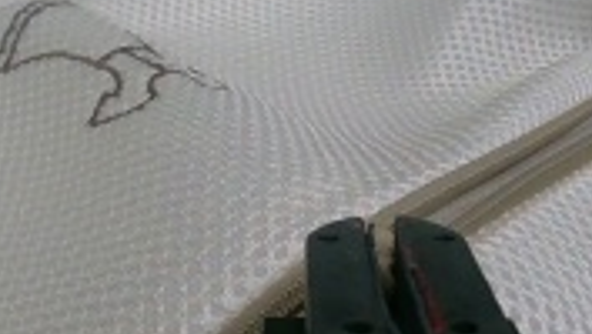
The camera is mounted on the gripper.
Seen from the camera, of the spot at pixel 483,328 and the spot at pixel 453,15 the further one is the spot at pixel 453,15.
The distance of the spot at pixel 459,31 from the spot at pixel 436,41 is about 9 mm.
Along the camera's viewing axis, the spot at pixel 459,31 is 267 mm out.
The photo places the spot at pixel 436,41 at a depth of 268 mm.
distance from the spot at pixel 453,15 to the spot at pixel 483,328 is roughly 206 mm
